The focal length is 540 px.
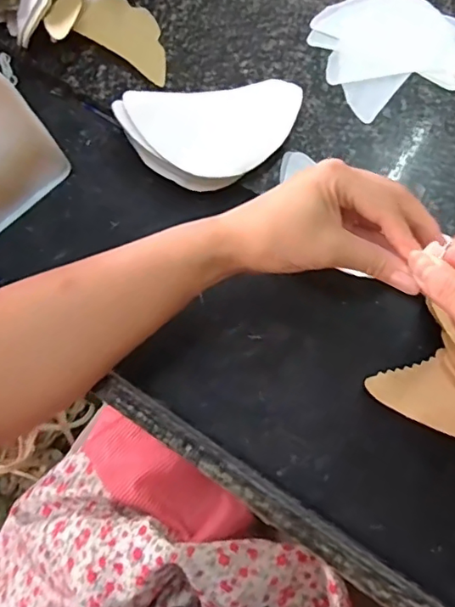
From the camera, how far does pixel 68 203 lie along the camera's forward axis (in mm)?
483

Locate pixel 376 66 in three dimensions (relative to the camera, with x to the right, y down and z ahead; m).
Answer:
(0.139, -0.221, 0.469)

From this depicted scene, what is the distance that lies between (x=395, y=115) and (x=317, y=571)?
1.216 feet

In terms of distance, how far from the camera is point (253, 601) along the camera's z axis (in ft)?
1.292

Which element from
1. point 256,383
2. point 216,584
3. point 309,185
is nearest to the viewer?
point 309,185

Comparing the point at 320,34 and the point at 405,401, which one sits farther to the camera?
the point at 320,34

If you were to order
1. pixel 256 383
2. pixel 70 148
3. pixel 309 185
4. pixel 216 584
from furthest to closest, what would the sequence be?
1. pixel 70 148
2. pixel 256 383
3. pixel 216 584
4. pixel 309 185

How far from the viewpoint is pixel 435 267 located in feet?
0.916

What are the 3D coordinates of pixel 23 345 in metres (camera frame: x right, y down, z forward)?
(-0.109, 0.021, 0.308)

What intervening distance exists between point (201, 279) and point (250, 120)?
0.594ft

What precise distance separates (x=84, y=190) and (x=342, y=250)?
275mm

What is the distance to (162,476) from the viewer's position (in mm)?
458

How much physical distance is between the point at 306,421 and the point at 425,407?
0.091 meters

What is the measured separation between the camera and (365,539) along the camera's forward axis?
0.416 meters

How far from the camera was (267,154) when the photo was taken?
43.0 centimetres

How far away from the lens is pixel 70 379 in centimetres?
32.1

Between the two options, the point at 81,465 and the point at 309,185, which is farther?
the point at 81,465

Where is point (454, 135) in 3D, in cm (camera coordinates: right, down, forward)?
(20.3, -15.0, 45.3)

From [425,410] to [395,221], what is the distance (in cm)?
17.1

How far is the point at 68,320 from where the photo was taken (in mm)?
312

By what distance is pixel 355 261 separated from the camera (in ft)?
0.994

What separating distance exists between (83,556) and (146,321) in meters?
0.201

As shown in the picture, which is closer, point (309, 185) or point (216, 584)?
point (309, 185)
